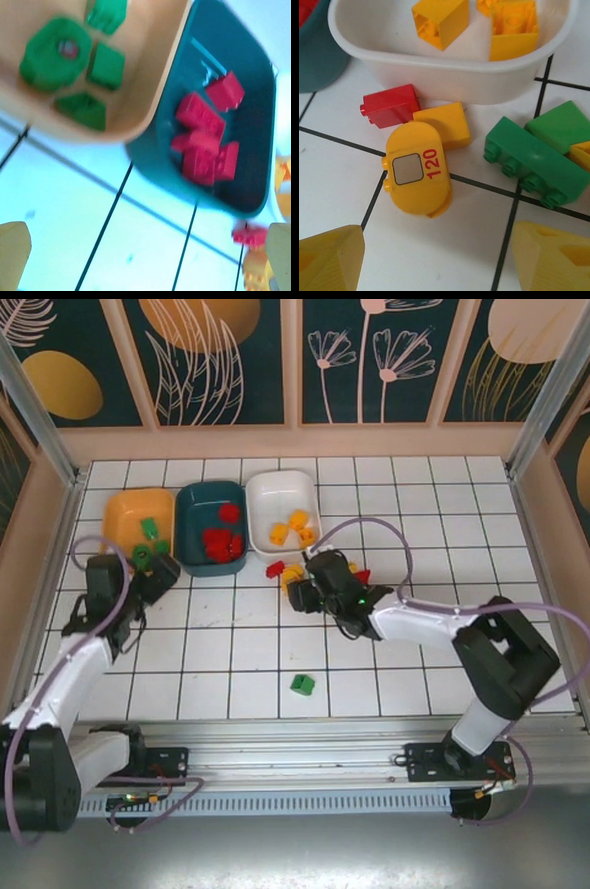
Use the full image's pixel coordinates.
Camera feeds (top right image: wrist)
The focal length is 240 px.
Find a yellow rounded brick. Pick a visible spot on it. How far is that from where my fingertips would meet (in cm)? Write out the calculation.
Where the fingertips would meet: pixel (436, 236), depth ≈ 9.3 cm
Yellow rounded brick: pixel (417, 170), depth ≈ 15.3 cm
Ahead = object depth - fingertip depth = 15.3 - 9.3 = 6.0 cm
Right of the fingertips ≈ -1.1 cm
Down from the fingertips ≈ -2.0 cm
Straight-line distance = √(ahead² + right² + down²) = √(6.0² + (-1.1)² + (-2.0)²) = 6.4 cm
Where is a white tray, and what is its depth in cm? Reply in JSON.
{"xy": [449, 76], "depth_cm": 15.2}
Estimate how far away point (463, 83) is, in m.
0.160
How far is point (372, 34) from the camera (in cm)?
21.5
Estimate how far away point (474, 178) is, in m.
0.178
